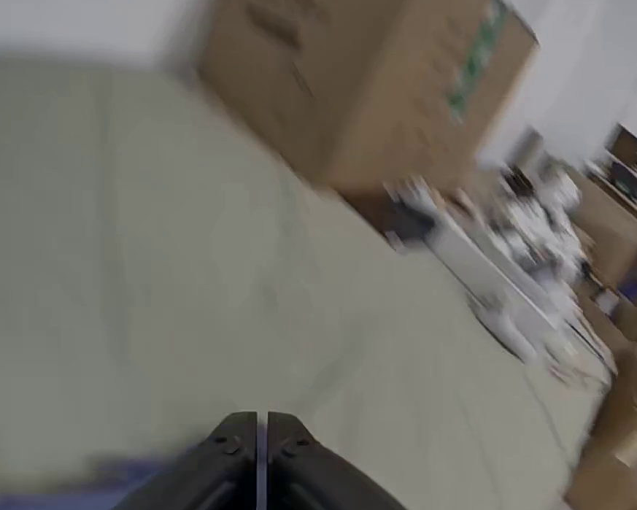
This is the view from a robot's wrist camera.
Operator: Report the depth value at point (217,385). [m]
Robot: 0.352m
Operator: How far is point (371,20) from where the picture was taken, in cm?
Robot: 64.1cm
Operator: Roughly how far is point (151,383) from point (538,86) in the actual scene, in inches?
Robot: 107.8in
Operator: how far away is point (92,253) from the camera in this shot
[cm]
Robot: 39.6cm
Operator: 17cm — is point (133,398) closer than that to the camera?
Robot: No
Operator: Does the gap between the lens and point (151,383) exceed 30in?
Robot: No
